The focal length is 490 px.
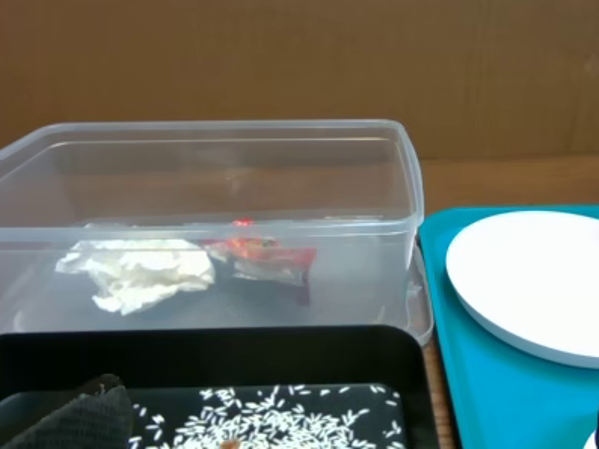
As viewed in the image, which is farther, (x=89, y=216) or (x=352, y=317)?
(x=89, y=216)

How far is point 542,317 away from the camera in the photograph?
332 mm

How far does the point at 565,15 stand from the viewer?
0.515 meters

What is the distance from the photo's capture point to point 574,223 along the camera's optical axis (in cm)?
40.9

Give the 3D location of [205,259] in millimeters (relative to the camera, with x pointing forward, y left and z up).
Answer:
(293, 53, -21)

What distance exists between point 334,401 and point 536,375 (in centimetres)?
12.9

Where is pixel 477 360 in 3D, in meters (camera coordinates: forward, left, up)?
(0.310, -0.117, -0.090)

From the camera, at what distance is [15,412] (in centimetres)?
31.1

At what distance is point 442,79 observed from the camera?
0.559m

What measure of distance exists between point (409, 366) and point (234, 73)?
41.4 cm

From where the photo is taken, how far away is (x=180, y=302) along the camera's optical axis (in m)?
0.313

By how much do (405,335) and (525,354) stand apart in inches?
3.78

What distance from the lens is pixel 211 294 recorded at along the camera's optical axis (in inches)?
12.05

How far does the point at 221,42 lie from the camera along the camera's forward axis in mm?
559

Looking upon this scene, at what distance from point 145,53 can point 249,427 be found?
17.50 inches

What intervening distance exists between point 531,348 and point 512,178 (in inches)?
11.68

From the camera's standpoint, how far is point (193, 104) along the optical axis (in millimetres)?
600

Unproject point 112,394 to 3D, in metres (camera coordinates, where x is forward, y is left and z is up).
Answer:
(0.094, 0.034, -0.031)

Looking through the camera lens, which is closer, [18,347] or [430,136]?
[18,347]

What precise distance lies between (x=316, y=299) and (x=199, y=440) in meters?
0.102

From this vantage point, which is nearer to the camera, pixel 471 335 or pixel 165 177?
pixel 471 335

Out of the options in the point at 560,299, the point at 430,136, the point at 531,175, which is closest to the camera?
the point at 560,299

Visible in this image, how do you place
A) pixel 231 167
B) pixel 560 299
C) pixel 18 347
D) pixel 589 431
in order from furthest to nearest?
pixel 231 167 > pixel 560 299 > pixel 18 347 > pixel 589 431
